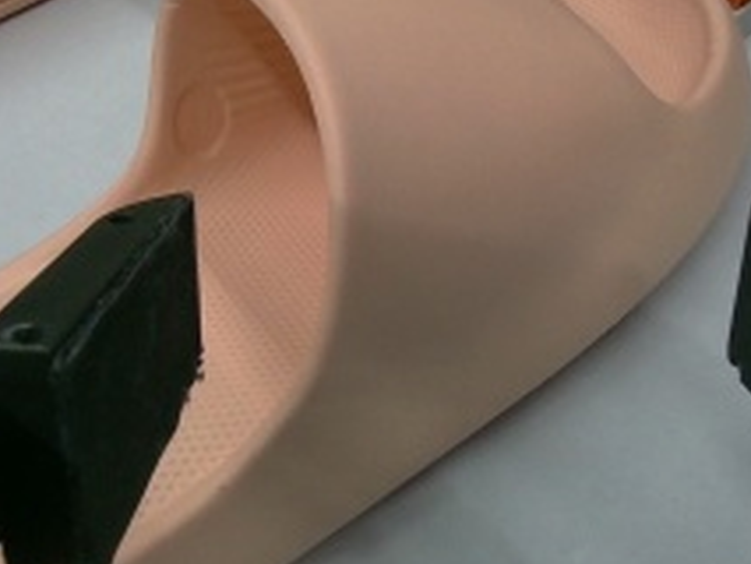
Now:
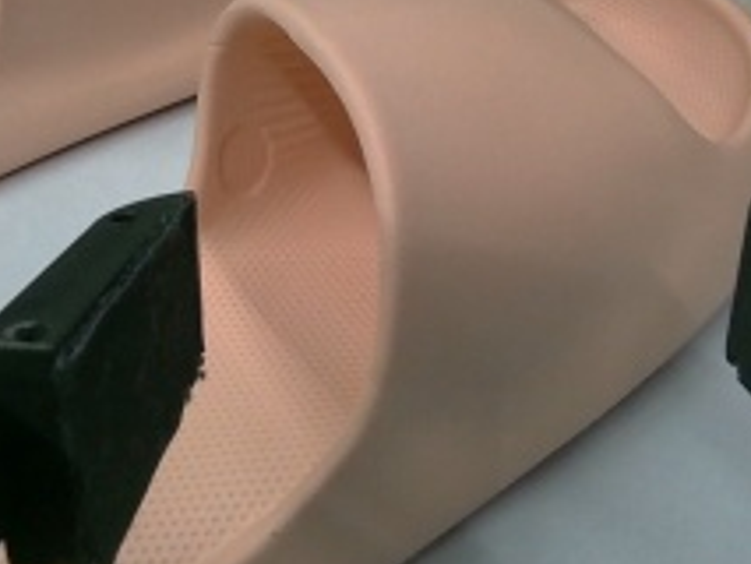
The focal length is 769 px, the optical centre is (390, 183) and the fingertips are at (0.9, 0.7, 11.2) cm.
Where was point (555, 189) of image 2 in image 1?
[510, 155]
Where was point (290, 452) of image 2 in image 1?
[240, 409]
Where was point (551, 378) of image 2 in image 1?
[503, 340]
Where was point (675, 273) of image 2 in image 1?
[633, 241]
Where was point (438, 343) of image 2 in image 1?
[388, 310]
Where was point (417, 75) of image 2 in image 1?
[376, 41]
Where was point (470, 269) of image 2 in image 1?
[422, 239]
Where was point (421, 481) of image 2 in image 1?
[370, 438]
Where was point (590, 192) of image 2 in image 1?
[546, 157]
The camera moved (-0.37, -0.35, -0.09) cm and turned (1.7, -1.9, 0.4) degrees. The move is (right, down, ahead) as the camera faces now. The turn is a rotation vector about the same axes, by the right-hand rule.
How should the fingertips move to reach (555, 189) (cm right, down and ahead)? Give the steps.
Match in image 1: (510, 155)
Lens distortion: small
With the camera's turn undone = (510, 155) rotated by (-1.7, 1.9, -0.4) degrees = (536, 177)
Shift in x = 536 - 555 = -19 px
Pixels from centre = 536 - 390 = 146 px
Depth = (focal length * move right - pixels from centre * move ahead) / shift = (769 * (-0.37) - 146 * (-0.09)) / (-19) = (-284.53 - (-13.14)) / (-19) = -271.39 / (-19) = 14.3 cm
Right of the camera = (x - centre x) * depth / focal length = (555 - 390) * 14.3 / 769 = 3.1 cm
Down from the camera = (y - centre y) * depth / focal length = (189 - 183) * 14.3 / 769 = 0.1 cm
Offset = (right, down, depth) - fingertips = (3.1, 0.1, 14.3) - (0.9, 0.7, 11.2) = (2.2, -0.6, 3.1) cm
If I closed now, would that point be between the fingertips? no
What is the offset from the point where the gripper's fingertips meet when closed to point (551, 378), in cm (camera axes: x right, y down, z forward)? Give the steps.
Match in image 1: (503, 340)
Lens distortion: small
With the camera's turn undone = (503, 340) rotated by (-1.7, 1.9, -0.4) degrees = (531, 364)
Shift in x = 531 - 551 = -20 px
Pixels from centre = 531 - 390 = 141 px
Depth = (focal length * move right - pixels from centre * move ahead) / shift = (769 * (-0.37) - 141 * (-0.09)) / (-20) = (-284.53 - (-12.69)) / (-20) = -271.84 / (-20) = 13.6 cm
Right of the camera = (x - centre x) * depth / focal length = (551 - 390) * 13.6 / 769 = 2.8 cm
Down from the camera = (y - centre y) * depth / focal length = (378 - 183) * 13.6 / 769 = 3.4 cm
Offset = (right, down, depth) - fingertips = (2.8, 3.4, 13.6) - (0.9, 0.7, 11.2) = (1.9, 2.7, 2.4) cm
If I closed now, would that point be between the fingertips? no
